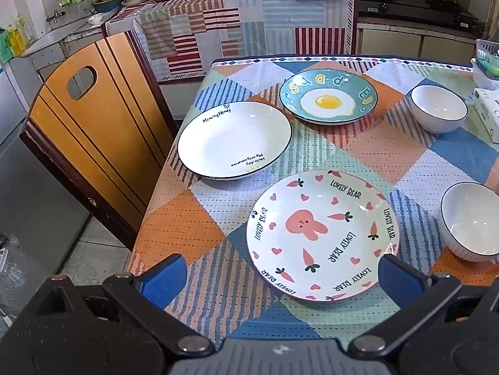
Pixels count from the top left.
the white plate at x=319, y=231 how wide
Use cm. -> 20 centimetres.
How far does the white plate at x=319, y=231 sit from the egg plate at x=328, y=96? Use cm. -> 33 centimetres.
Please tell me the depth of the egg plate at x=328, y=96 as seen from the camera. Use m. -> 0.61 metres.
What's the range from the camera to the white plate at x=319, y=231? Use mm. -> 408 millimetres.
